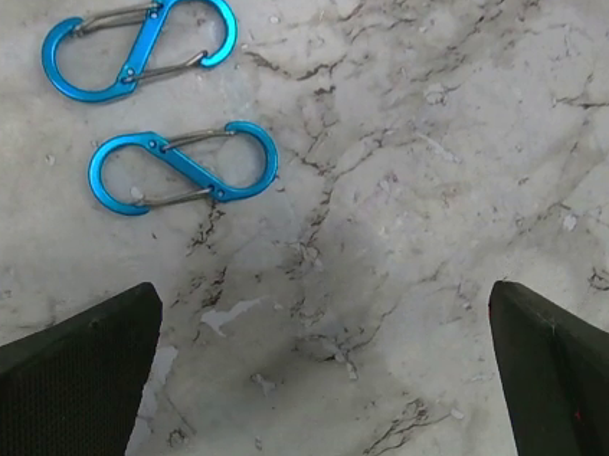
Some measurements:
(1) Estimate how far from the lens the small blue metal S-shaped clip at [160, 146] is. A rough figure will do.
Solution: about 155 millimeters
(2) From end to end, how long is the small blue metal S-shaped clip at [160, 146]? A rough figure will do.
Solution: about 51 millimeters
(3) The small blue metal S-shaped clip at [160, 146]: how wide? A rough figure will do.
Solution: about 19 millimeters
